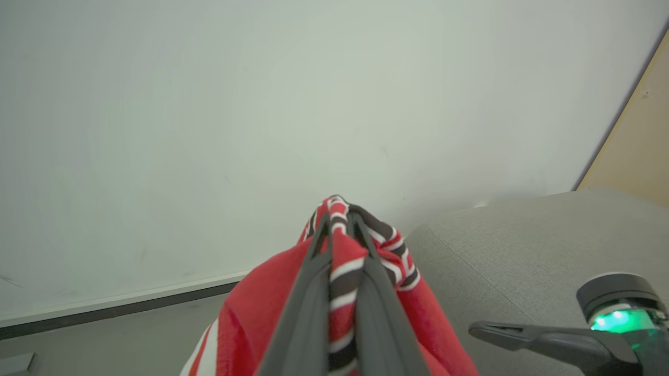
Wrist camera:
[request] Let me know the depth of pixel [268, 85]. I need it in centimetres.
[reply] Approximately 54.3 centimetres.
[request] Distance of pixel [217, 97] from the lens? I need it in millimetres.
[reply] Maybe 513 millimetres.
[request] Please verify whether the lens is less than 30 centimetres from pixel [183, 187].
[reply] No
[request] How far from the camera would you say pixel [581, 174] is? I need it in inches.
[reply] Around 56.7 inches.
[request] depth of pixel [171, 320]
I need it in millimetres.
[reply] Somewhere near 661 millimetres.
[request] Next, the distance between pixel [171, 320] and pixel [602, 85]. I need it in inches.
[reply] About 74.5 inches apart.
